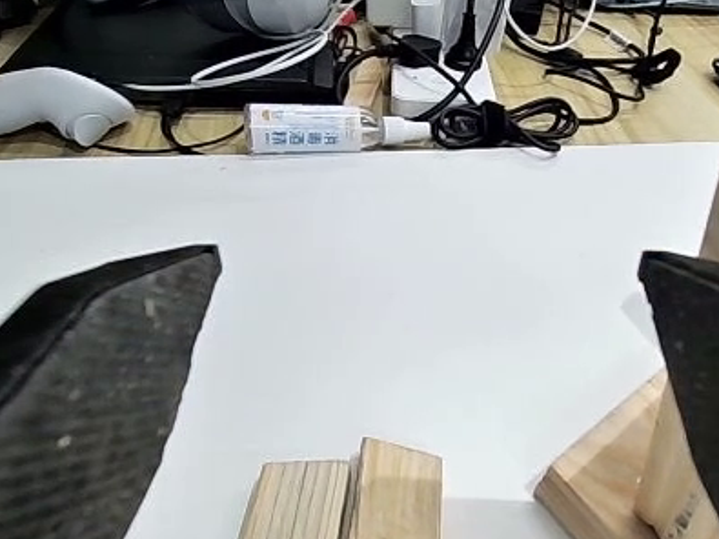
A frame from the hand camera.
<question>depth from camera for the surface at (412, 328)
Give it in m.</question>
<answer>Roughly 0.305 meters.</answer>
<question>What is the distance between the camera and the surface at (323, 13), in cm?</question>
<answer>Roughly 48.3 centimeters.</answer>
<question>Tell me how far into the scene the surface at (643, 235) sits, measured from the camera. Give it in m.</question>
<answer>Roughly 0.359 meters.</answer>
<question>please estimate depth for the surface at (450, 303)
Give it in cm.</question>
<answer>Roughly 31.8 centimeters.</answer>
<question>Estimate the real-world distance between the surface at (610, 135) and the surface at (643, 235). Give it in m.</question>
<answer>Roughly 0.143 meters.</answer>
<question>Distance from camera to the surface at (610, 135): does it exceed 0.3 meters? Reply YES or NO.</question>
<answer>YES.</answer>
